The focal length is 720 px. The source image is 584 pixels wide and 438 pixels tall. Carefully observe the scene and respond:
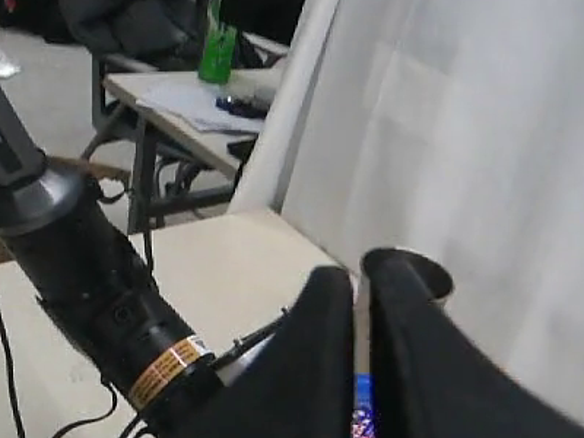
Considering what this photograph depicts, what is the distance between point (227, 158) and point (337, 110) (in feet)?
1.250

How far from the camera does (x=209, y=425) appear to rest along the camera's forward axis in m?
0.072

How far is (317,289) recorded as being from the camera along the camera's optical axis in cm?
10.5

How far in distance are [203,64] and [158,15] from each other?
1.668ft

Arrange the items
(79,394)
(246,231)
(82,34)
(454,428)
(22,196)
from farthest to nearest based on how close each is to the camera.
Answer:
(82,34)
(246,231)
(79,394)
(22,196)
(454,428)

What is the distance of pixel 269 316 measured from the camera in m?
0.801

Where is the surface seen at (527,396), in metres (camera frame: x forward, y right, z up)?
(0.077, 0.025, -0.018)

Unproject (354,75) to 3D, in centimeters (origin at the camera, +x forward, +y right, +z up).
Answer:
(84.4, 7.4, 17.1)

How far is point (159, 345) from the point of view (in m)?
0.472

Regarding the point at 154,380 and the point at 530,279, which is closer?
the point at 154,380

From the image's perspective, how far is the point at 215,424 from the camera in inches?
2.84

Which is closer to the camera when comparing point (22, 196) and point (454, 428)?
point (454, 428)

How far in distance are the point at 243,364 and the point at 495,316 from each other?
376 millimetres

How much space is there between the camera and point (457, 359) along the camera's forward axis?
0.275ft

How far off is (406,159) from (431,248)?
4.03 inches

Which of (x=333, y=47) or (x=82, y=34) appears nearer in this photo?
(x=333, y=47)

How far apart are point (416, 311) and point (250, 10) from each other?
4.219 ft

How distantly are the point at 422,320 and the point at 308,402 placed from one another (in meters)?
0.024

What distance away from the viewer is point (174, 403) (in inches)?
17.82

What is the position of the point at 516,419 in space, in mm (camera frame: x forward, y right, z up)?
(70, 21, -19)

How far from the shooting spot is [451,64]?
72.4 centimetres

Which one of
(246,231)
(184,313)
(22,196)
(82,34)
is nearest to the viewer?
(22,196)

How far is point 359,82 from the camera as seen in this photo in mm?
837
